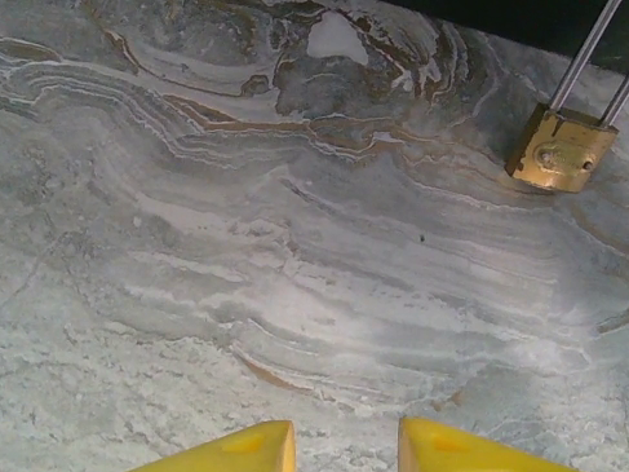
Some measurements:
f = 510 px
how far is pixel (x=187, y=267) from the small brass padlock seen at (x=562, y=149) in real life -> 128 mm.
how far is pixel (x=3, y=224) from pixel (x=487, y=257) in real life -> 151 mm.
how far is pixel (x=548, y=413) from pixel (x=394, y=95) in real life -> 125 mm.
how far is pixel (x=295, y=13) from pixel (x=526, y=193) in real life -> 104 mm.
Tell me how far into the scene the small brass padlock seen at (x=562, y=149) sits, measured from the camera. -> 169 mm.
